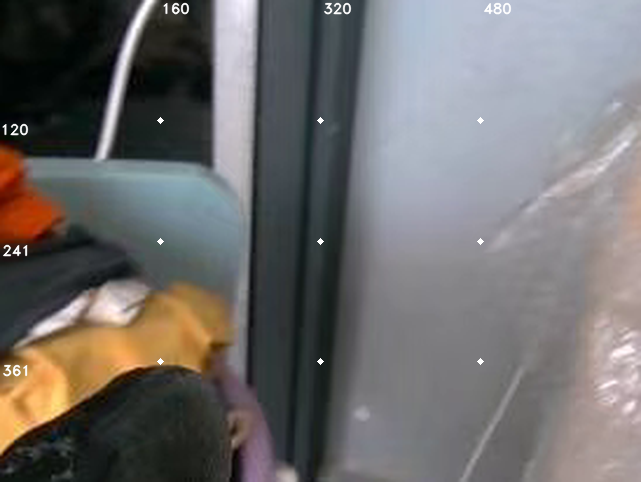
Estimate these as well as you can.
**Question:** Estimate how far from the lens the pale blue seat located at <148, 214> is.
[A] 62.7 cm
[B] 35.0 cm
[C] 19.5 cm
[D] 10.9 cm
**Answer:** A

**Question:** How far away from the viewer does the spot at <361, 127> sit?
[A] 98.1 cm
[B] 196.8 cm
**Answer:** A

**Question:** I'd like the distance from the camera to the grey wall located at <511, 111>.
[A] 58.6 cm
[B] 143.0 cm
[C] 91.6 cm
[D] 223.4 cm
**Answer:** C

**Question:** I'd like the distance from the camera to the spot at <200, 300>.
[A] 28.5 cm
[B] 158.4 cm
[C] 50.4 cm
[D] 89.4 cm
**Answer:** C

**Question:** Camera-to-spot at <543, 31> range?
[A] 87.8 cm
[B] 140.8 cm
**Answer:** A

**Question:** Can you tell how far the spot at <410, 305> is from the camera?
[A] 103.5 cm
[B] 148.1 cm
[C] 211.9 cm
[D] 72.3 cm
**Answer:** A

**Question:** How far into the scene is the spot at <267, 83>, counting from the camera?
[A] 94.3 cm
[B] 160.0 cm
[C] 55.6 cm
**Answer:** A

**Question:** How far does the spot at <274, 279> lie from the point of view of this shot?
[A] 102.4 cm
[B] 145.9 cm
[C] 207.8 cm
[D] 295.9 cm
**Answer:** A

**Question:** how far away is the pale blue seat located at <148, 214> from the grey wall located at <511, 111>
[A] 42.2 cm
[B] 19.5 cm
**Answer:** A

